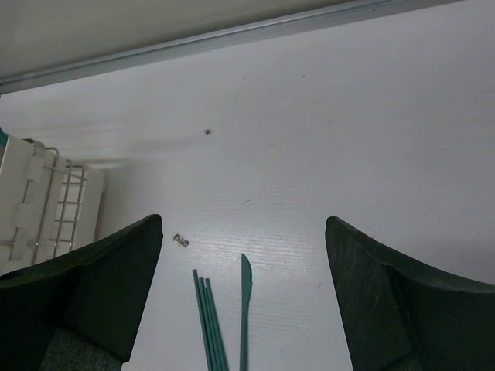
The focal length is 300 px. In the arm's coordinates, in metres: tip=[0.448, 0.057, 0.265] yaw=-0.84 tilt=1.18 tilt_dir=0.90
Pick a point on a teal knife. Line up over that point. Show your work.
Teal knife: at (245, 309)
Spot straight below the gripper: (325, 250)
Gap right in the image: about -0.104 m
Gap up in the image: about -0.071 m
Image right, in the arm's axes = (cos(yaw), sin(yaw)) = (cos(-0.84), sin(-0.84)) = (0.667, -0.745)
Image up, in the arm's axes = (-sin(yaw), cos(yaw)) = (0.745, 0.667)
Move = gap right * image right + gap up * image up = -0.104 * (0.667, -0.745) + (-0.071) * (0.745, 0.667) = (-0.122, 0.030) m
Target = tip + move = (0.448, 0.057) + (-0.122, 0.030) = (0.326, 0.087) m
Distance to move = sqrt((-0.122)^2 + 0.030^2) = 0.126 m
Lined up to begin with (within 0.02 m)? 0.126 >= 0.02, so no
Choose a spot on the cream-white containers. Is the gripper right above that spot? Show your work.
Cream-white containers: at (23, 193)
Spot straight below the gripper: (325, 250)
Gap right in the image: about -0.339 m
Gap up in the image: about 0.066 m
Image right, in the arm's axes = (cos(yaw), sin(yaw)) = (cos(-0.84), sin(-0.84)) = (0.667, -0.745)
Image up, in the arm's axes = (-sin(yaw), cos(yaw)) = (0.745, 0.667)
Move = gap right * image right + gap up * image up = -0.339 * (0.667, -0.745) + 0.066 * (0.745, 0.667) = (-0.177, 0.297) m
Target = tip + move = (0.448, 0.057) + (-0.177, 0.297) = (0.271, 0.354) m
Distance to move = sqrt((-0.177)^2 + 0.297^2) = 0.346 m
Lined up (within 0.02 m)? 0.346 >= 0.02, so no
